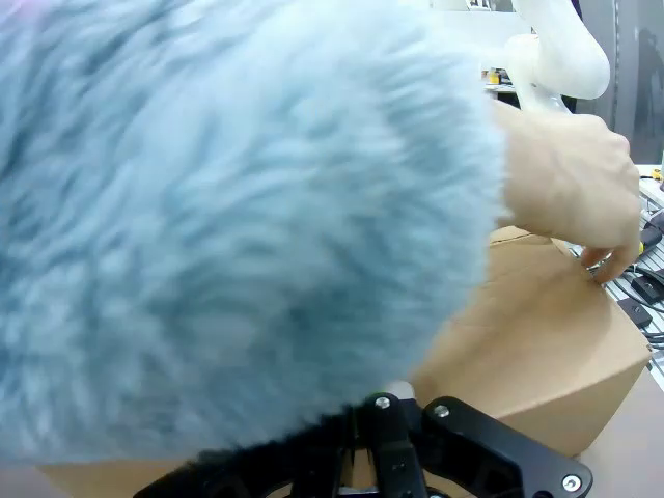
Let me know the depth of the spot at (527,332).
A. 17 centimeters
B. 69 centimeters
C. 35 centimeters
A. 17 centimeters
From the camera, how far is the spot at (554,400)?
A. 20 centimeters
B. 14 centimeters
B. 14 centimeters
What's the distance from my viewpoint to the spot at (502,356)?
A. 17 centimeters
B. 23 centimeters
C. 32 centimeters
A. 17 centimeters
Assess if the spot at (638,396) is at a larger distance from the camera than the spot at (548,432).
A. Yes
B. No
A. Yes
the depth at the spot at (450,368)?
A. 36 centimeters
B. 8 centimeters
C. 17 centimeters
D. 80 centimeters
C. 17 centimeters
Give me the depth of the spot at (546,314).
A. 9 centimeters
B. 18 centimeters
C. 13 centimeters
B. 18 centimeters
